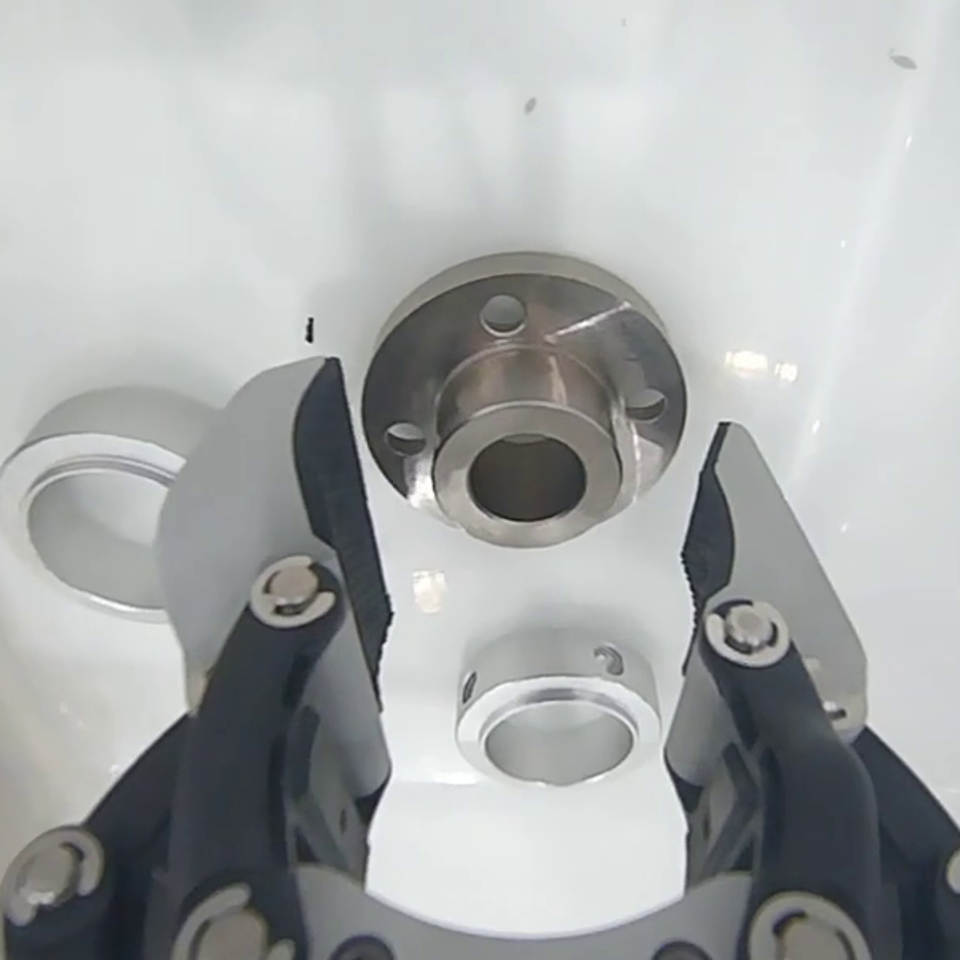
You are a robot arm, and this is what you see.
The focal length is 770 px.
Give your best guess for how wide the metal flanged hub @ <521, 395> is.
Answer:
About 0.054 meters
